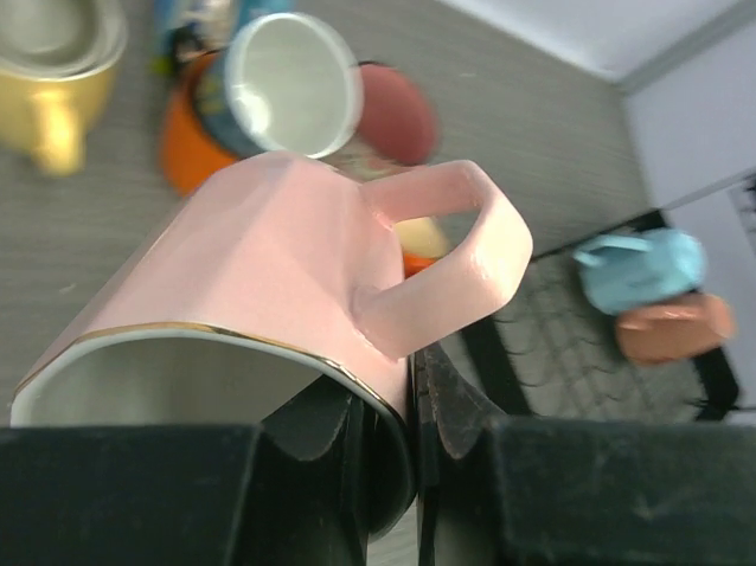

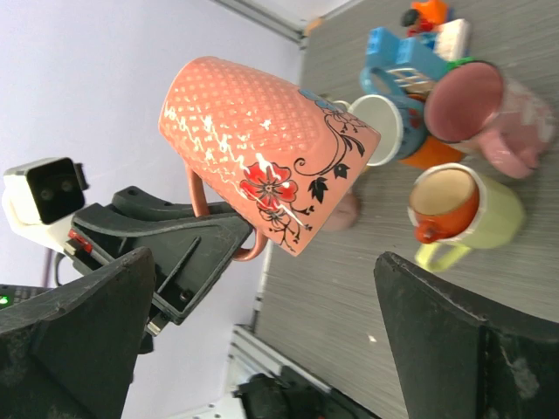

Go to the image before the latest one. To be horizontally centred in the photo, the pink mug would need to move right.
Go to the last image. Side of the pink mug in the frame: right.
